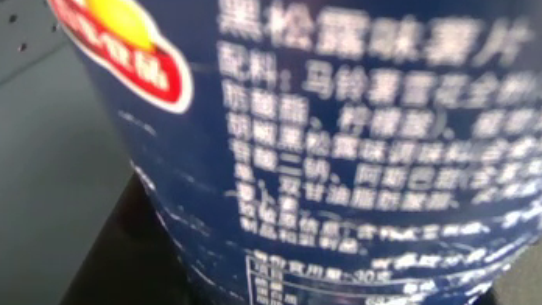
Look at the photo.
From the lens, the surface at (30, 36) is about 31.7 centimetres away.
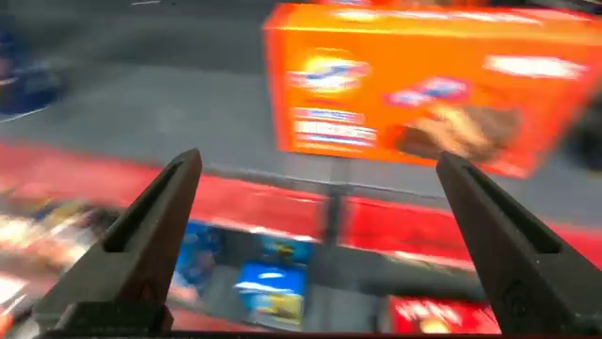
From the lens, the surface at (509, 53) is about 17.6 centimetres away.
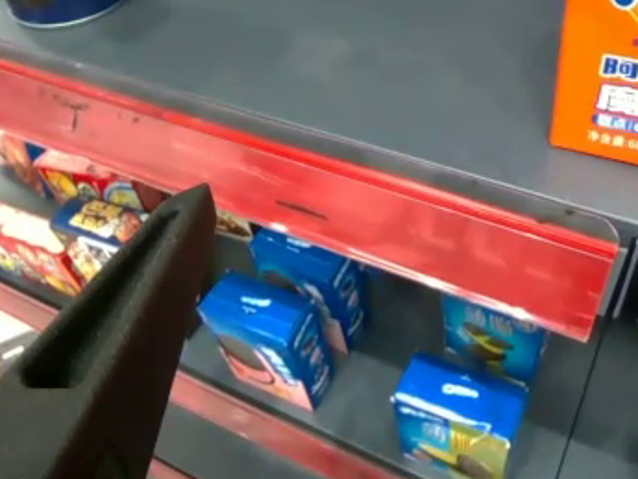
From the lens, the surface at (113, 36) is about 34.2 centimetres away.
